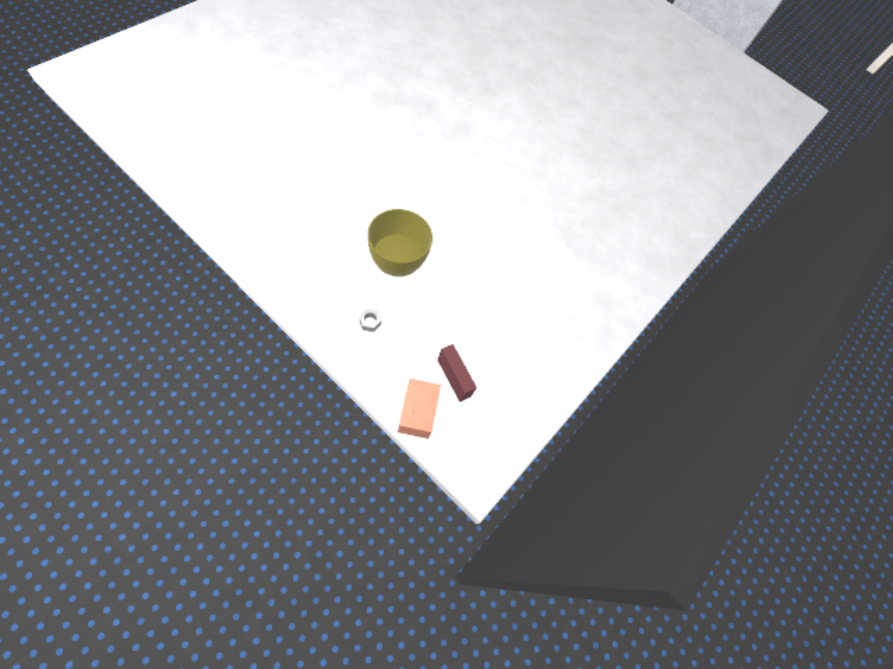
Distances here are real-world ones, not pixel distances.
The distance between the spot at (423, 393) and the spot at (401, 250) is 28 cm.
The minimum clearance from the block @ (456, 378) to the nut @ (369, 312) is 11 cm.
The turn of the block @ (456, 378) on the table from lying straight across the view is 63 deg.
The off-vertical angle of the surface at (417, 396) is 90 deg.
